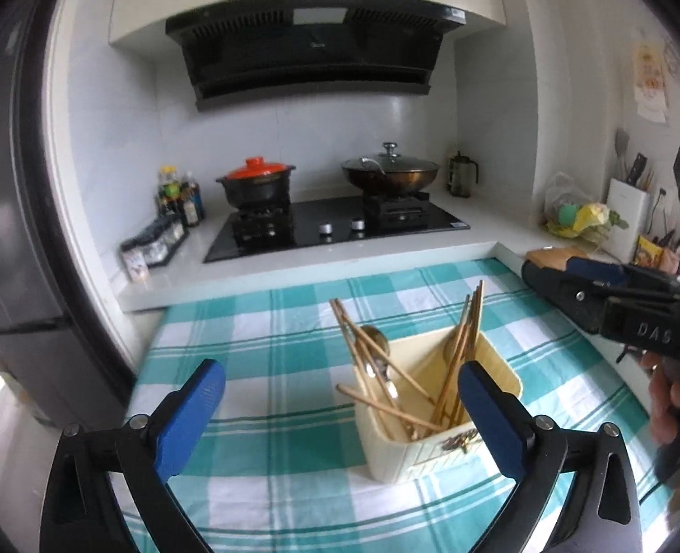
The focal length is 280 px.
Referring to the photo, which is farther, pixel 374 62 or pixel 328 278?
pixel 374 62

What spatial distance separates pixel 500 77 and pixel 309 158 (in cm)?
81.4

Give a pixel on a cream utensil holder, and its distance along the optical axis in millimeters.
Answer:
(410, 453), 204 millimeters

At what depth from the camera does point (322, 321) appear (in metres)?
0.534

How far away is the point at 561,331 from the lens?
1.418ft

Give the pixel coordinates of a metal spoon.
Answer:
(378, 340)

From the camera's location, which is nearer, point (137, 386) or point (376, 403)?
point (376, 403)

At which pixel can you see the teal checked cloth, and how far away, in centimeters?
[274,458], 29.6 centimeters

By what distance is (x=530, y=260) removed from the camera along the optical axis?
0.558m

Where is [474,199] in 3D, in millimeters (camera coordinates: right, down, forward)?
(555, -321, 1031)

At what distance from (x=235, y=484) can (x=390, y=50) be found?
118.6cm

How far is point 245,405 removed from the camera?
1.213ft

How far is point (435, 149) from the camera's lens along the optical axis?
1088 millimetres

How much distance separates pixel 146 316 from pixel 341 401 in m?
0.566

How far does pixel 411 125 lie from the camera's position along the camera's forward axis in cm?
102.6

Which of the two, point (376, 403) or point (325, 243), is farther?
point (325, 243)

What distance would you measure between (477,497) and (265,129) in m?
1.188

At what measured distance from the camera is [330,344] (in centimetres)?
47.9

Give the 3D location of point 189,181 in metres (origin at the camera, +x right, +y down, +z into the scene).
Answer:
(-0.569, -0.363, 0.904)

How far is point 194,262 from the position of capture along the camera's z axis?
2.203ft
